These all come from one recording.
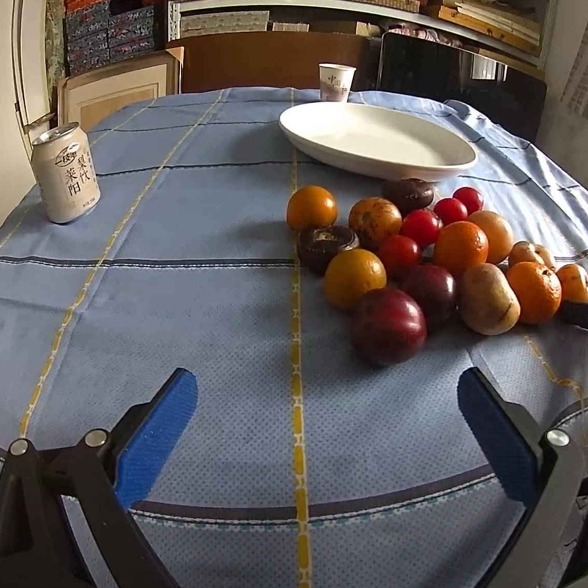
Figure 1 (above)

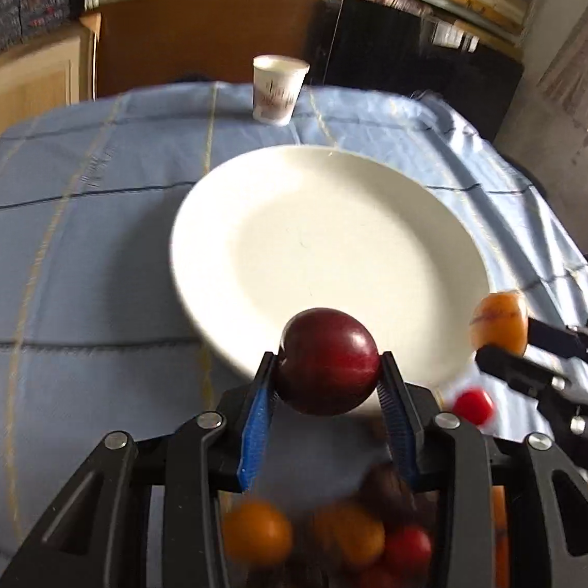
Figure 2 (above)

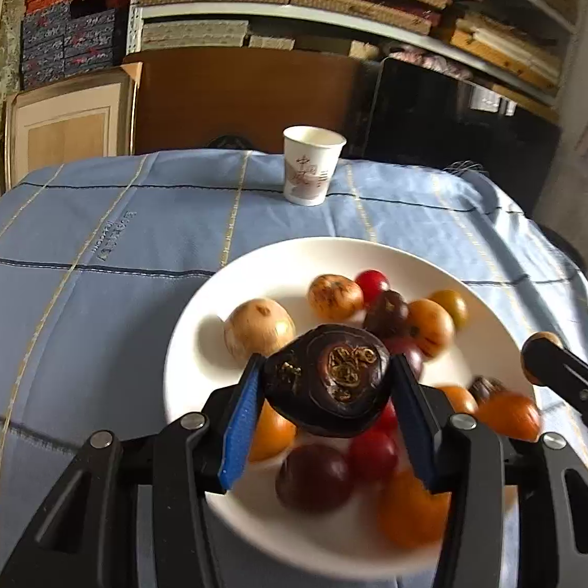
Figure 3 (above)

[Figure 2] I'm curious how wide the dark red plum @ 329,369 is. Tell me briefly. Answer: 35 millimetres wide.
